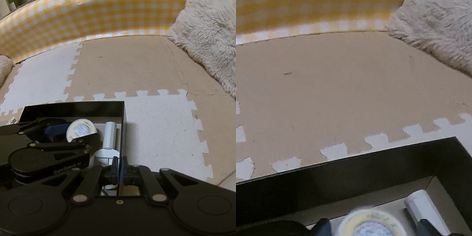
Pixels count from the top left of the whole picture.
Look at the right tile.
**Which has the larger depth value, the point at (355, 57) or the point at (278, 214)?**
In this photo, of the point at (355, 57) and the point at (278, 214), the more distant one is the point at (355, 57).

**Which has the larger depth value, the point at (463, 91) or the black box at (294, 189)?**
In this photo, of the point at (463, 91) and the black box at (294, 189), the more distant one is the point at (463, 91).

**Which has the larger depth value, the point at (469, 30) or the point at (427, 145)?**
In this photo, of the point at (469, 30) and the point at (427, 145), the more distant one is the point at (469, 30).

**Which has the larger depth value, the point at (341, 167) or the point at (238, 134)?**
In this photo, of the point at (341, 167) and the point at (238, 134), the more distant one is the point at (238, 134).

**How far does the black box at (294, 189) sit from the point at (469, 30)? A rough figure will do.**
The actual distance between the point at (469, 30) and the black box at (294, 189) is close to 37 cm.

